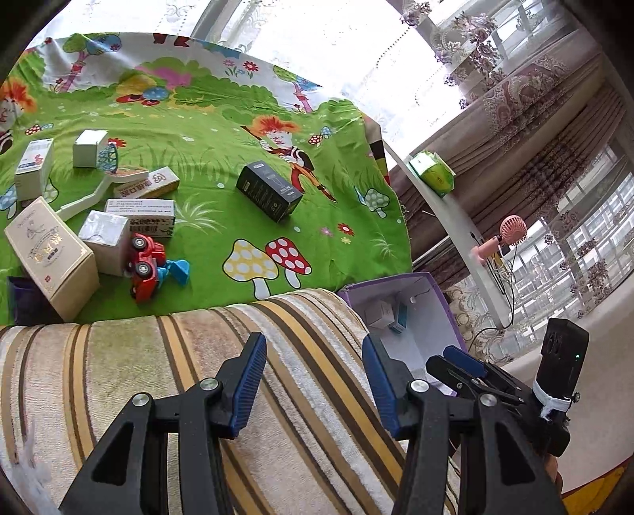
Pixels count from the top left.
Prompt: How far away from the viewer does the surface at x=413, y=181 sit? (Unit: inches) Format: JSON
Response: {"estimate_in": 24.0}

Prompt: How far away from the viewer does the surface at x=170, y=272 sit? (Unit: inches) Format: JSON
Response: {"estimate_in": 7.9}

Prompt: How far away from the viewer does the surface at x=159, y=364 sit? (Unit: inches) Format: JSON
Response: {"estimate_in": 4.2}

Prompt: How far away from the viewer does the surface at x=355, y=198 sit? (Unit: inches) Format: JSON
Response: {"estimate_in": 17.7}

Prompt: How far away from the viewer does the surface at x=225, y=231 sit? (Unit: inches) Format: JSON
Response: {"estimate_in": 10.5}

